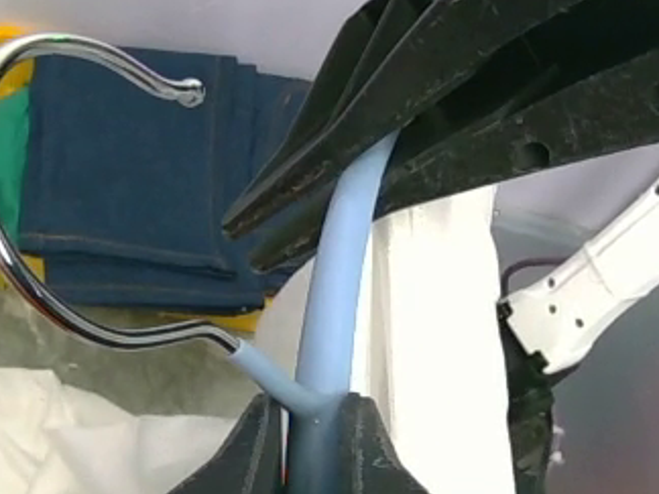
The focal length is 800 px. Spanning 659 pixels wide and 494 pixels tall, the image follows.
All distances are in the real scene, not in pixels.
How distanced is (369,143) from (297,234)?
0.030 m

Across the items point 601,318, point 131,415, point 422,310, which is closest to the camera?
point 422,310

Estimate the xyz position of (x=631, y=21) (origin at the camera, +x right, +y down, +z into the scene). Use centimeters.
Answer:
(6.3, -4.7, 16.8)

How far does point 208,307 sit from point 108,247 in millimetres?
85

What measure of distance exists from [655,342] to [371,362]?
0.770 m

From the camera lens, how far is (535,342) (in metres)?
0.581

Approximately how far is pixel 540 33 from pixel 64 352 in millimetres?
519

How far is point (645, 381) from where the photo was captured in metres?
0.838

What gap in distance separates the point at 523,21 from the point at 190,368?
20.65 inches

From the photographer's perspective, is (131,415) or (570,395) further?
(570,395)

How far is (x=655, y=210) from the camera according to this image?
51.6 cm

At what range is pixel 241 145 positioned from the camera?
728 millimetres

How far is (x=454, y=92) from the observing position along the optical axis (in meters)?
0.196

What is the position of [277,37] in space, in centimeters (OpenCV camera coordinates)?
(-4.7, -19.0, 75.1)

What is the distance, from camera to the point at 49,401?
58.3cm

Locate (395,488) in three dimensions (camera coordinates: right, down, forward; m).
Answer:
(0.008, 0.029, 0.095)

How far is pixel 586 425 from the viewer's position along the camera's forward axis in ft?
2.510

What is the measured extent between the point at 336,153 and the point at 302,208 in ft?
0.060

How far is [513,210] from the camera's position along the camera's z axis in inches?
36.61

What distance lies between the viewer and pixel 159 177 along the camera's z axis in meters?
0.663

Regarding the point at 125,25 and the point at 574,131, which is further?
the point at 125,25

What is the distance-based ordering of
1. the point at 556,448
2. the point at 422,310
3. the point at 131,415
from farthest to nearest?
the point at 556,448 → the point at 131,415 → the point at 422,310

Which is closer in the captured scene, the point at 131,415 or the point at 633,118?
the point at 633,118
